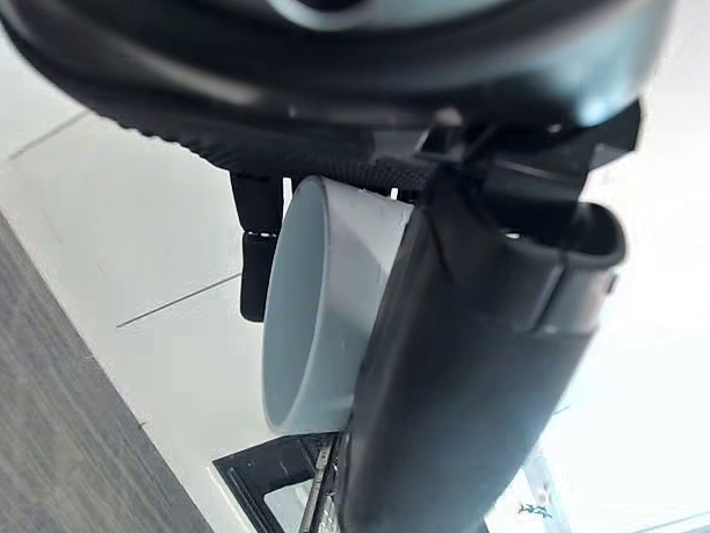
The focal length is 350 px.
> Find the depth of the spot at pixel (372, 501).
Somewhere near 0.079 metres.
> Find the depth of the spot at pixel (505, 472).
Somewhere near 0.070 metres.
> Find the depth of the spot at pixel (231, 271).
Somewhere near 0.776 metres.
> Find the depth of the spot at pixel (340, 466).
Somewhere near 0.088 metres.
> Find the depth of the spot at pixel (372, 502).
Somewhere near 0.079 metres.
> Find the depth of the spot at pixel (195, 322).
Somewhere near 0.831 metres.
